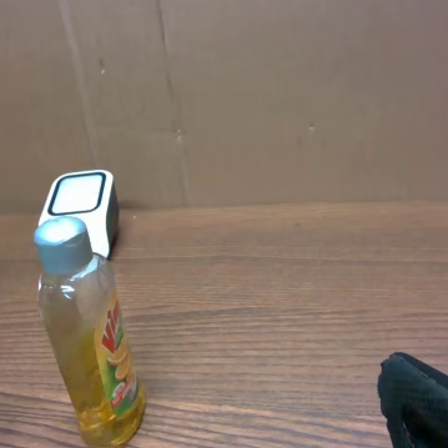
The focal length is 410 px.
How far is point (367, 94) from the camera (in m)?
0.530
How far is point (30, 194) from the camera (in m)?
0.718
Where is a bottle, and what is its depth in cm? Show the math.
Location: (79, 301)
Edge pixels: (50, 341), (123, 322)
Span in the image = √((123 - 50)² + (341 - 322)²) = 75 px
Actual span ≈ 4.6 cm
Distance from the camera = focal length × actual span / span in the image = 410 × 4.6 / 75 = 25.1 cm
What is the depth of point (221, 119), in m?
0.587
